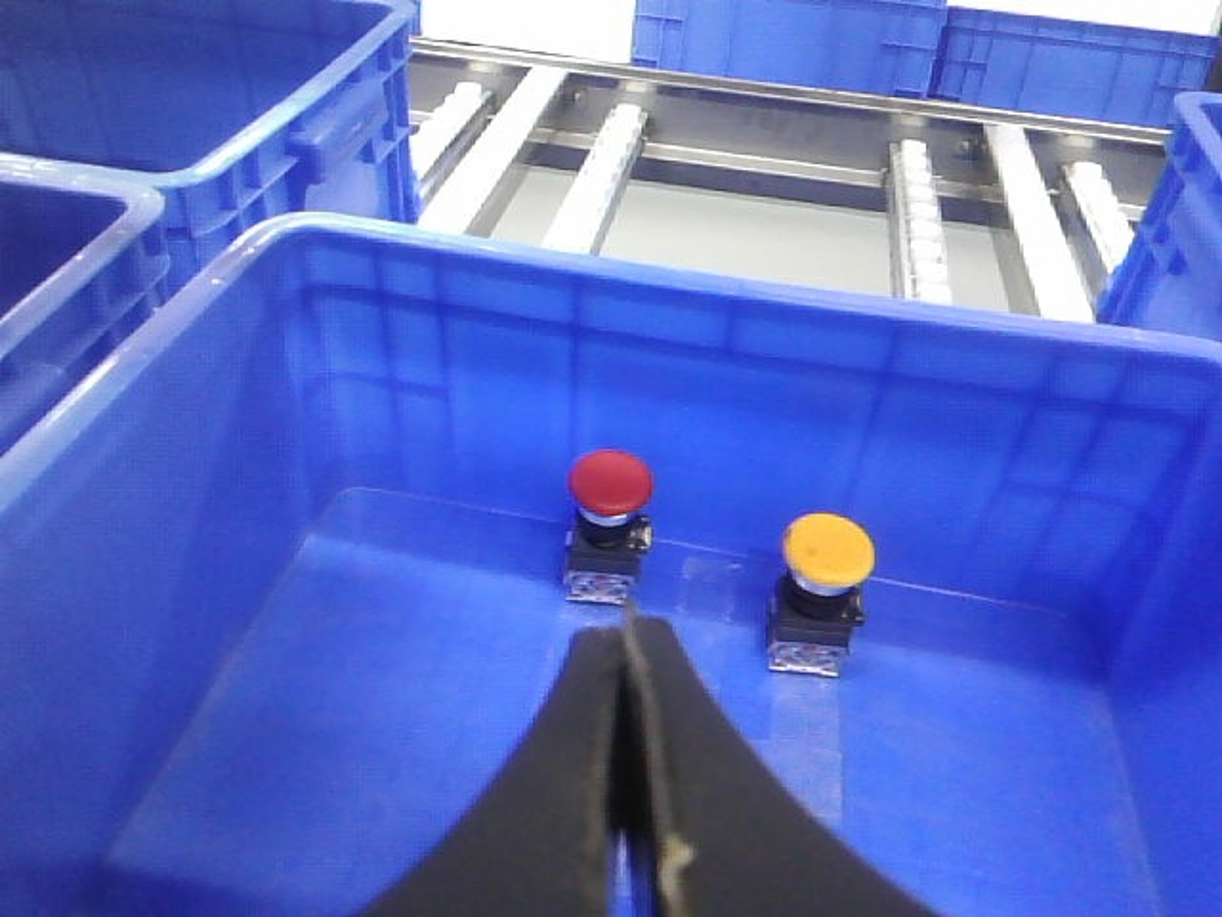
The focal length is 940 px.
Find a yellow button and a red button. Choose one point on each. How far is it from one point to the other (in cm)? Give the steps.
Yellow button: at (829, 549), depth ~ 40.3 cm
Red button: at (608, 478), depth ~ 42.9 cm
Difference across the image ~ 9.9 cm
Depth difference = 42.9 - 40.3 = 2.6 cm
Distance = sqrt(difference across the image**2 + depth difference**2) = sqrt(9.9**2 + 2.6**2) = 10.2 cm
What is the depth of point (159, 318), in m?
0.359
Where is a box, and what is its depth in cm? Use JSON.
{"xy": [287, 619], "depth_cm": 45.3}
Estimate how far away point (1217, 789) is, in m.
0.346
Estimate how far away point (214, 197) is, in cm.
47.3
